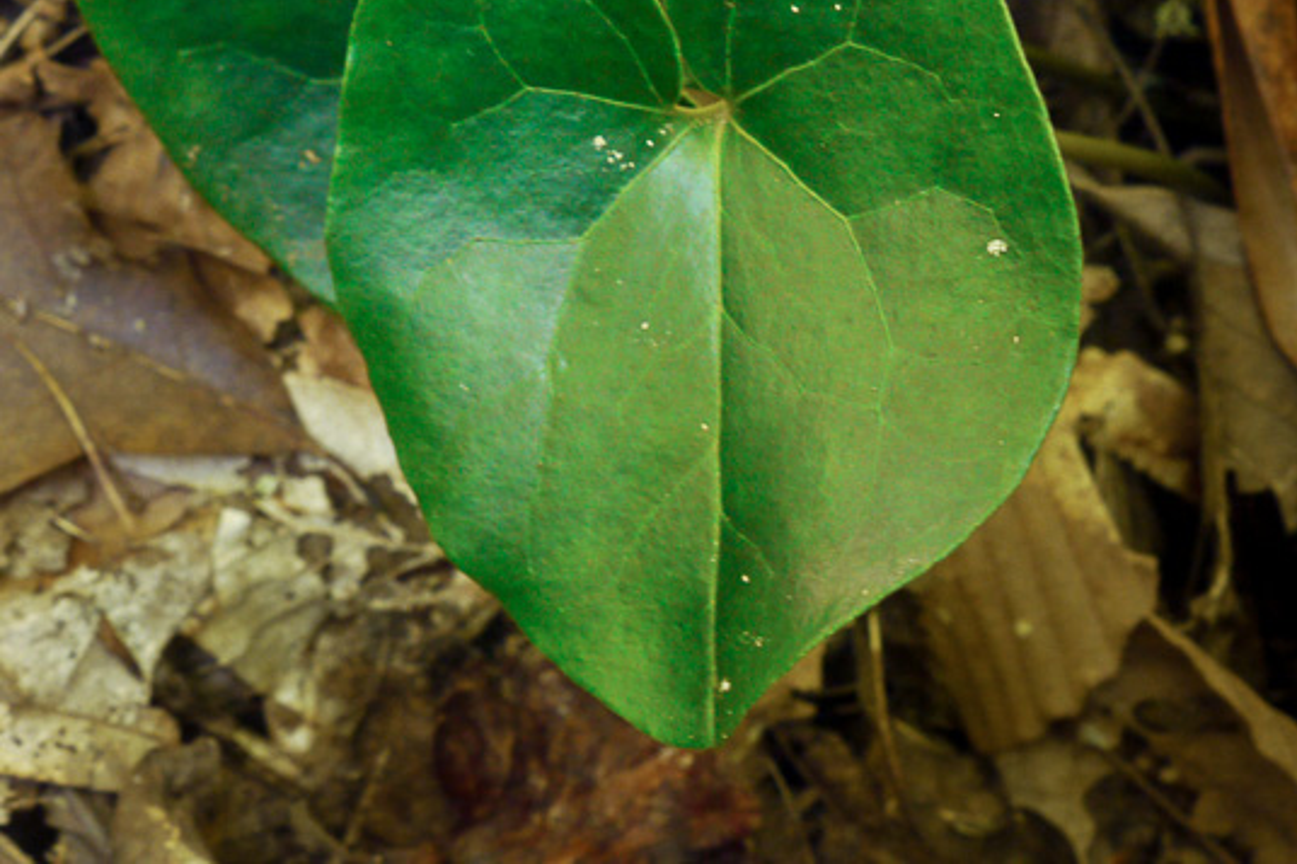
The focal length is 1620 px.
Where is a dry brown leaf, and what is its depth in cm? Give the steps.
Pixel: (1036, 598)
Edge pixels: (988, 749), (1075, 386)
Size in the image = √((1075 - 988)² + (749 - 386)²) = 373 px
True size ≈ 4.2 cm
Depth = focal length × true size / size in the image = 1620 × 4.2 / 373 = 18.2 cm
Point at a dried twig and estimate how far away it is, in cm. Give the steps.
Pixel: (81, 434)
Edge pixels: (15, 337), (134, 531)
Size in the image = √((134 - 15)² + (531 - 337)²) = 228 px
True size ≈ 2.5 cm
Depth = focal length × true size / size in the image = 1620 × 2.5 / 228 = 17.8 cm
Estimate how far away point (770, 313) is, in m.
0.131
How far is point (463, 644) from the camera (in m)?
0.186
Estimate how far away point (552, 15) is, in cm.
13.1
